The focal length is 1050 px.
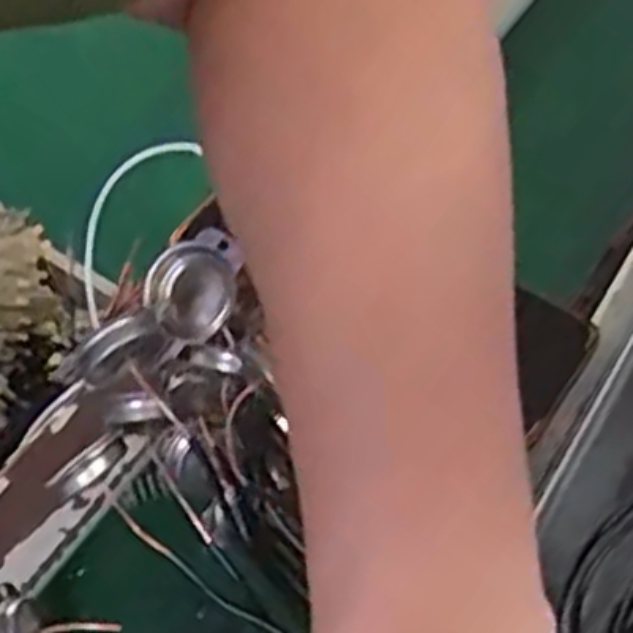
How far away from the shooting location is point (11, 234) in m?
0.833

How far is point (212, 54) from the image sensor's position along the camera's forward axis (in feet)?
0.937

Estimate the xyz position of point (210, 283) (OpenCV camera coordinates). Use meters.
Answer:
(-0.030, -0.009, 0.296)

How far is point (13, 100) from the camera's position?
2.965ft

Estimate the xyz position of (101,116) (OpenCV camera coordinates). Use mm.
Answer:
(-174, -161, 855)

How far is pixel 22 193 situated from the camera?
931 mm

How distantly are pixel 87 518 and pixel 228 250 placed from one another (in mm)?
117

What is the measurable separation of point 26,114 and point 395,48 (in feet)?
2.242

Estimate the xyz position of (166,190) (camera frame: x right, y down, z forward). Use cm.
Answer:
(-12.3, -10.2, 86.2)

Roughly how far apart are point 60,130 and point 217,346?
0.634m

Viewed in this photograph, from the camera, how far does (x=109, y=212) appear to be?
3.012 ft

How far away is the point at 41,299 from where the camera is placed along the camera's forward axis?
86.9 cm

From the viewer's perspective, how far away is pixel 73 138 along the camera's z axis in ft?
2.895

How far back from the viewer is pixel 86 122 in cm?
86.8

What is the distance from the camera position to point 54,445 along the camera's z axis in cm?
36.9
